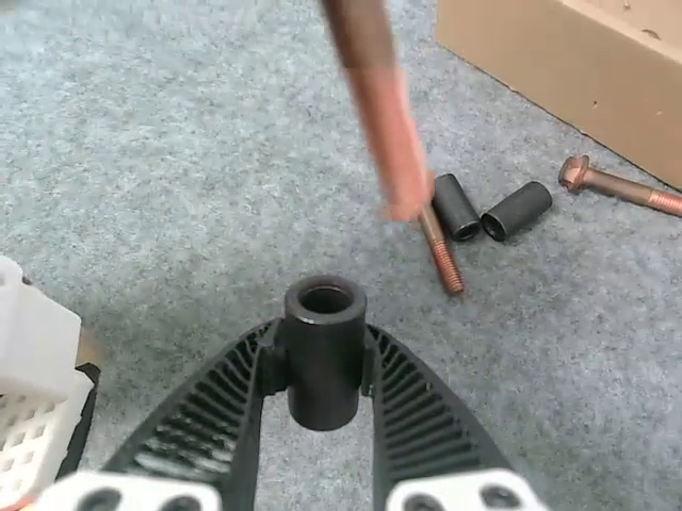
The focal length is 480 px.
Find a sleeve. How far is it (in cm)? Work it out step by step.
Location: (324, 378)
Opposite edges: (308, 428), (319, 274)
Apparent size = √((319 - 308)² + (428 - 274)²) = 154 px
Physical size ≈ 4.1 cm
Distance from the camera = focal length × physical size / apparent size = 480 × 4.1 / 154 = 12.8 cm
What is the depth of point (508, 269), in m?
0.250
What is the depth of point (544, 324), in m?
0.236
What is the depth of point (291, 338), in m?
0.114
